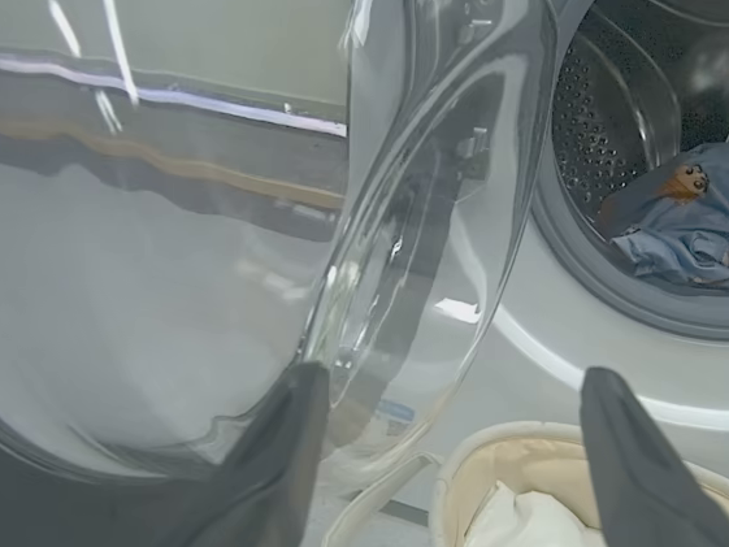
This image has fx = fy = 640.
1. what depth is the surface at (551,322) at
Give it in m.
0.557 metres.
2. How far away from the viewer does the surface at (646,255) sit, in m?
0.544 metres.
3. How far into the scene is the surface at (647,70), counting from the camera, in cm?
75.5 centimetres.
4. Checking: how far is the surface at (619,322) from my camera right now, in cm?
53.1 centimetres.
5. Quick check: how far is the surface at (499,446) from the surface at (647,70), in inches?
19.9 inches.
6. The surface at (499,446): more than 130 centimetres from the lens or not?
No.
